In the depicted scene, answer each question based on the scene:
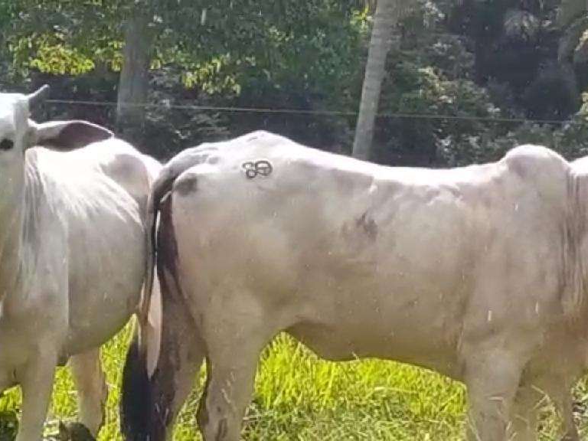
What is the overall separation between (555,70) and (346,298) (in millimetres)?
26562

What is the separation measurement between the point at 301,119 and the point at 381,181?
2034cm

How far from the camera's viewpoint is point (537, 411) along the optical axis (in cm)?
654

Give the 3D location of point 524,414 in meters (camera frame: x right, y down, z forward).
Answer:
(0.95, 0.80, 6.41)

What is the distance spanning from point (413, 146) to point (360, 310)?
61.1ft

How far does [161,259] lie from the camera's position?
6.24 m

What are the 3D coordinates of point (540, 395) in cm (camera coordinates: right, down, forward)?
(102, 72, 642)

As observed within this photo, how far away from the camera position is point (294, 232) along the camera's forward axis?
603 cm

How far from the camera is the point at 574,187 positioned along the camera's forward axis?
6471 millimetres

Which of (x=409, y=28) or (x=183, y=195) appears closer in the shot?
(x=183, y=195)

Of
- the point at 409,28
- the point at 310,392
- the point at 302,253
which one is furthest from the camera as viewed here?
the point at 409,28

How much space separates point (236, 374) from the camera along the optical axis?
19.8 ft

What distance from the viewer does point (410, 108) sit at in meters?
27.2

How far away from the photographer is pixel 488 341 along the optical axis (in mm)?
6126

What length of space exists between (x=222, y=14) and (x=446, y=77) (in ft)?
22.6

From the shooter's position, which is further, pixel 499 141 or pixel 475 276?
pixel 499 141

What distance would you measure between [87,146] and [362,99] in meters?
13.9

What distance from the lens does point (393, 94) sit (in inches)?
1101

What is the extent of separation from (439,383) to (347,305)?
6.80 feet

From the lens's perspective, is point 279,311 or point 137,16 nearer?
point 279,311

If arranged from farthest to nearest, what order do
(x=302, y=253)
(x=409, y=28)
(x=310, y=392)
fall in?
1. (x=409, y=28)
2. (x=310, y=392)
3. (x=302, y=253)

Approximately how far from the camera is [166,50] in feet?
81.9

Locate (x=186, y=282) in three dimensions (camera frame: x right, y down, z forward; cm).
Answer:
(-42, 24, 610)
